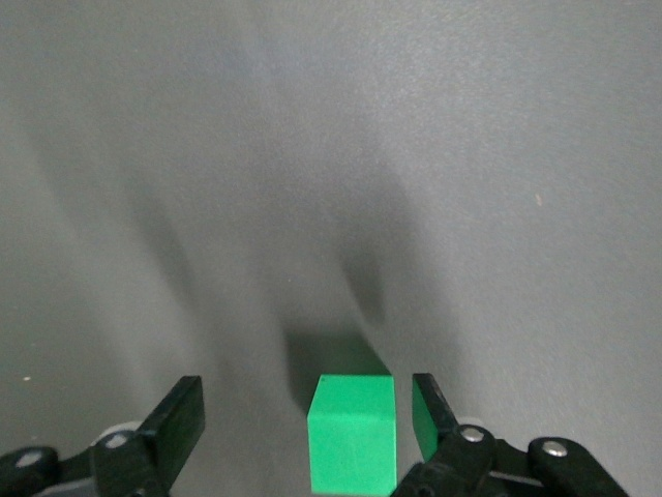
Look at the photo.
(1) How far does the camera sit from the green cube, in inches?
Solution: 6.1
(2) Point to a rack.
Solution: Not in this picture.
